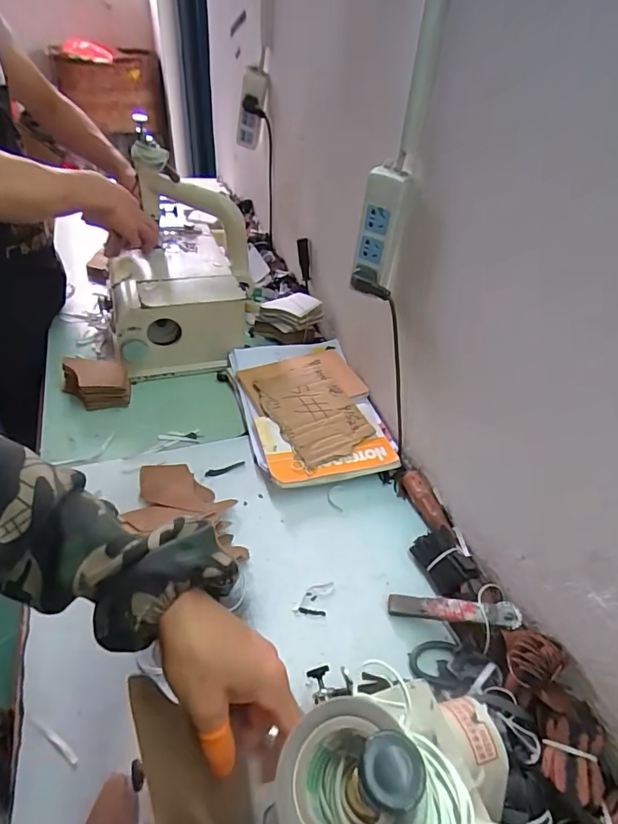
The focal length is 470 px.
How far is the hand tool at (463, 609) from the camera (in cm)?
55.3
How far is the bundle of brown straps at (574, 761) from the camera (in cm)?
45.3
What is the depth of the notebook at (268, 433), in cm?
80.5
